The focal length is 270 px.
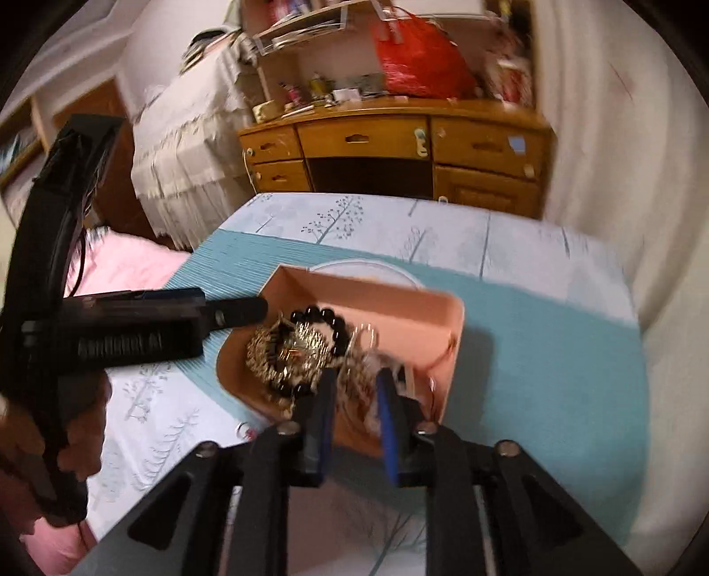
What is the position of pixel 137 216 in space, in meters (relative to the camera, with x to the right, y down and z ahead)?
(-2.553, -1.037, 2.270)

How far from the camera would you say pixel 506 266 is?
26.9 centimetres

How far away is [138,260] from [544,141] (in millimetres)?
1360

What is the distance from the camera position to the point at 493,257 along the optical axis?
28.0 cm

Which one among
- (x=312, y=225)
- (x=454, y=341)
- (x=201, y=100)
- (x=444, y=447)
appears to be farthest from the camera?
(x=201, y=100)

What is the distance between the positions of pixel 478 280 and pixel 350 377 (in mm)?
173

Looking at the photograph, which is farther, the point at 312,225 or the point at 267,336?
the point at 312,225

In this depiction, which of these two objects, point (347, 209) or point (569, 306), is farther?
point (347, 209)

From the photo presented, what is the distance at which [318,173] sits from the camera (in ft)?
3.288

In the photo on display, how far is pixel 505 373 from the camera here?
0.196m

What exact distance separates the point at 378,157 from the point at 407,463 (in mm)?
906

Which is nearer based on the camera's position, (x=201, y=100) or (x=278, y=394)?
(x=278, y=394)

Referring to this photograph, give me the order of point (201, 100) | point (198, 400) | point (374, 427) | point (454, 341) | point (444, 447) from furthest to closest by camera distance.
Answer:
point (201, 100), point (198, 400), point (454, 341), point (374, 427), point (444, 447)

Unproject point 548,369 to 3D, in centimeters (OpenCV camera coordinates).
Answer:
(16.6, 5.6, 18.7)

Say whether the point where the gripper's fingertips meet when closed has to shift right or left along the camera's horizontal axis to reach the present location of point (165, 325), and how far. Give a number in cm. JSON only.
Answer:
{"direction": "left", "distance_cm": 7.3}

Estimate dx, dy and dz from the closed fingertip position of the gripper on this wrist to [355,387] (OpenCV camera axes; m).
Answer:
(-0.002, 0.020, 0.050)

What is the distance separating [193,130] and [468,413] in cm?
153.7

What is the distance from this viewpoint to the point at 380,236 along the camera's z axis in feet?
1.109

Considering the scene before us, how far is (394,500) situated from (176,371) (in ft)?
0.868

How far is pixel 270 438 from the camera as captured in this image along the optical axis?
72 millimetres

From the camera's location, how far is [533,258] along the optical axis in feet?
0.882

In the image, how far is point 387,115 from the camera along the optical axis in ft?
2.175

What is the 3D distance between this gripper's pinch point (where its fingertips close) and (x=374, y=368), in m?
0.061

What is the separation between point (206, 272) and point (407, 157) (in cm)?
68.1

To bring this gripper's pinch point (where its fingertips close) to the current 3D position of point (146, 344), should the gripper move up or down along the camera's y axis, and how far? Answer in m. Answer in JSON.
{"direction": "up", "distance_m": 0.022}

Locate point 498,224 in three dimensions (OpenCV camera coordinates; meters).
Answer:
(0.191, -0.107, 0.316)

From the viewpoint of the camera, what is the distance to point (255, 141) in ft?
3.066
